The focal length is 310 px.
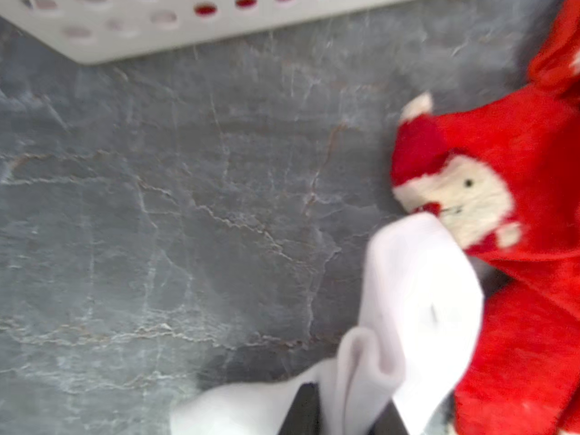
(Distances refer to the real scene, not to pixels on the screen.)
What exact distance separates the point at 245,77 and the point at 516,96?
0.115 metres

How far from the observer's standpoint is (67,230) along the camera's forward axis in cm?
14.4

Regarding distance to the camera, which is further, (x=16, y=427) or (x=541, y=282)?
(x=16, y=427)

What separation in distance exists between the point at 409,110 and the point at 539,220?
65 millimetres

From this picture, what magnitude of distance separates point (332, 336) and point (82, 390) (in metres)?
0.109

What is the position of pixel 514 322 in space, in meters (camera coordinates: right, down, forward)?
(0.097, 0.043, 0.118)

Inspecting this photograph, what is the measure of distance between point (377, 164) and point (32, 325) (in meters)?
0.160

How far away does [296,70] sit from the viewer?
13.9cm

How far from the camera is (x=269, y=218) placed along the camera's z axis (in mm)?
138

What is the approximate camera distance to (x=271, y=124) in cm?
13.9

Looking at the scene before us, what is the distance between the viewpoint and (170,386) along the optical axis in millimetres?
140

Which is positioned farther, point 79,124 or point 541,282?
point 79,124

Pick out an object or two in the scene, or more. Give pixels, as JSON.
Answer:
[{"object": "white sock", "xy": [413, 288]}]

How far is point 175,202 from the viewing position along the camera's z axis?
141mm

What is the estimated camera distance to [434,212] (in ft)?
0.391

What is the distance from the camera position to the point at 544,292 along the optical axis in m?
0.110

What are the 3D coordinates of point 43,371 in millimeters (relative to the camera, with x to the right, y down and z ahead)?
(-102, 61, 144)
